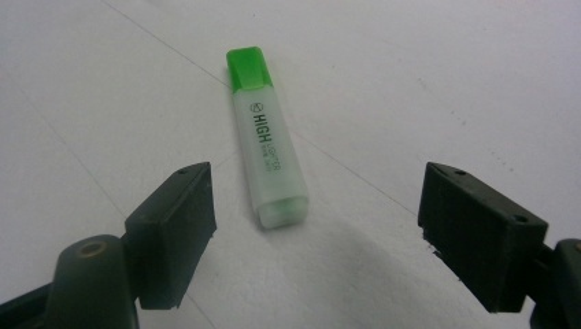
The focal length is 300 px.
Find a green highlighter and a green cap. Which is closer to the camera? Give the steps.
Green highlighter: pixel (278, 195), depth ≈ 13.1 cm
Green cap: pixel (247, 65), depth ≈ 18.2 cm
Compare the depths: 13.1 < 18.2
Closer: green highlighter
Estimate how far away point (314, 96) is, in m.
0.186
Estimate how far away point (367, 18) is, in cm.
23.6
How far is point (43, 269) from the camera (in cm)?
12.8
